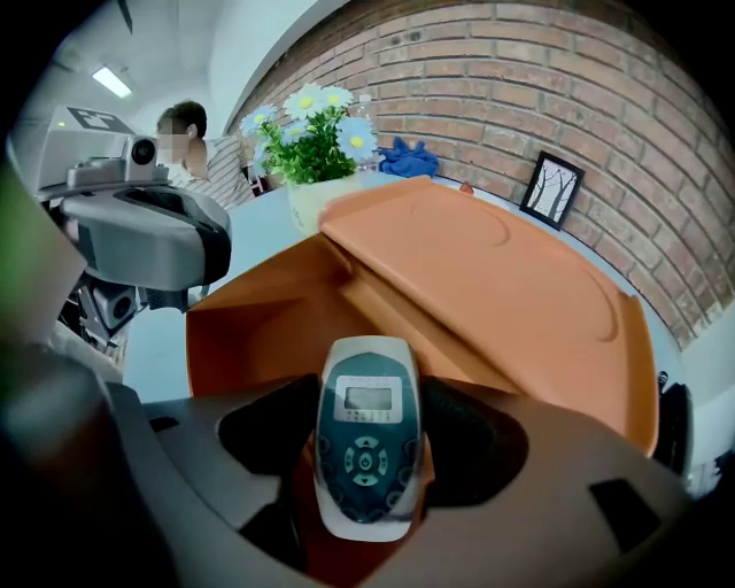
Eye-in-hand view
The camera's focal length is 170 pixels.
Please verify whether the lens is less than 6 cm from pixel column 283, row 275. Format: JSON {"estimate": false}
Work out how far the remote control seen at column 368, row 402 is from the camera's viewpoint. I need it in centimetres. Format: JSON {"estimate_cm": 7.7}
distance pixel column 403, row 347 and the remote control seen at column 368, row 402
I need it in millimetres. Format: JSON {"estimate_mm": 35}
